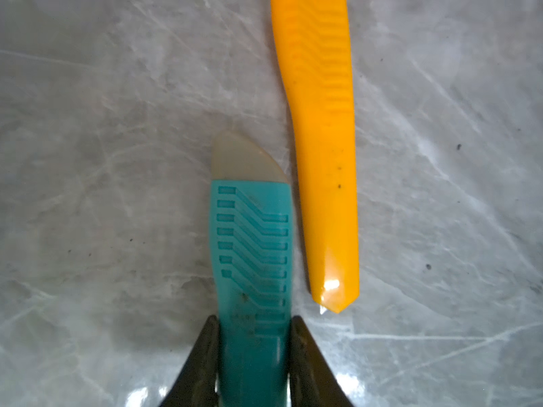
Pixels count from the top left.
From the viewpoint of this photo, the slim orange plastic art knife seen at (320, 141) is 103 mm away.
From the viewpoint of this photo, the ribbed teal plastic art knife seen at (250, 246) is 86 mm away.
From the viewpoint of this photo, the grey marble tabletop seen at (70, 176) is 95 mm away.
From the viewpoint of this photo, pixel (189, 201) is 105 mm away.
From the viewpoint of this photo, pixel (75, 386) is 95 mm away.
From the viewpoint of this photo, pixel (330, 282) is 109 mm away.
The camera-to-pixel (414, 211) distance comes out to 127 mm.
